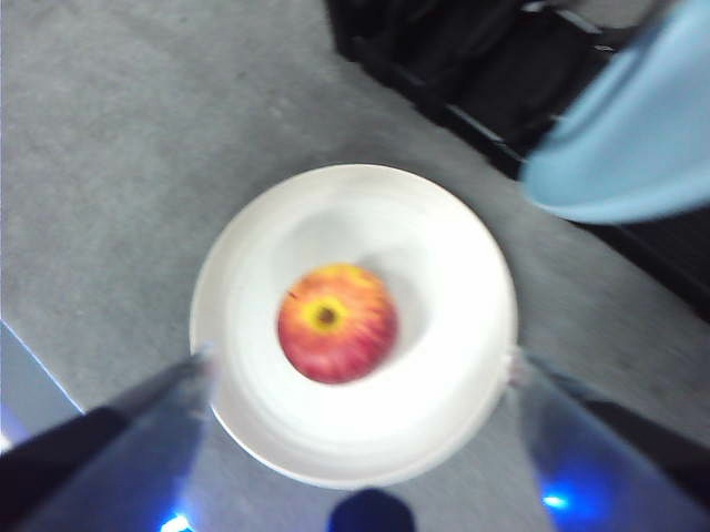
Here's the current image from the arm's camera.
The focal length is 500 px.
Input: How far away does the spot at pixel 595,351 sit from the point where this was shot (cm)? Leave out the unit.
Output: 31.3
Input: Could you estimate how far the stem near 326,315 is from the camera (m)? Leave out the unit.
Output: 0.267
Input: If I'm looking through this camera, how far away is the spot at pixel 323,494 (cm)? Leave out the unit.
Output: 31.0
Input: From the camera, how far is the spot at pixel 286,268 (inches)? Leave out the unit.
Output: 13.2
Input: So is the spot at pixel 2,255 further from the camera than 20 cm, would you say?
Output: Yes
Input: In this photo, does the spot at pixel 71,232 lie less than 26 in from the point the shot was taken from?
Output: Yes
